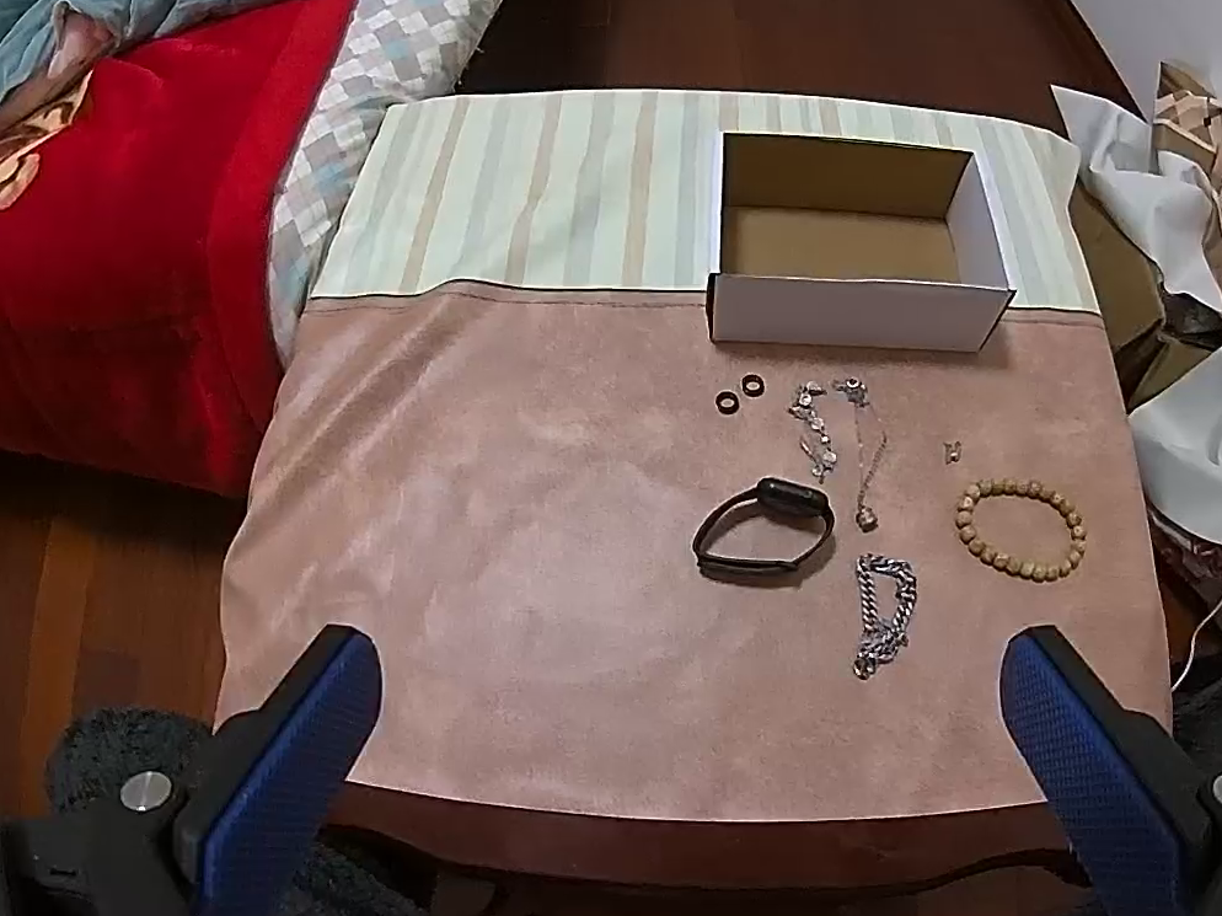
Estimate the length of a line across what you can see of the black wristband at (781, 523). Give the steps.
True size ≈ 7.9 cm
Edge pixels: (701, 571), (827, 497)
Size in the image = √((827 - 701)² + (571 - 497)²) = 146 px
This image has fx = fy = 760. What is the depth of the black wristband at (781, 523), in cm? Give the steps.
Distance from the camera = focal length × true size / size in the image = 760 × 7.9 / 146 = 41.1 cm
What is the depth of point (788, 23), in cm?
135.3
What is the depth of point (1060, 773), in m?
0.09
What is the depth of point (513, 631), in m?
0.39
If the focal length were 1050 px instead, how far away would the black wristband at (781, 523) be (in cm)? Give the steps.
Distance from the camera = focal length × true size / size in the image = 1050 × 7.9 / 146 = 56.8 cm
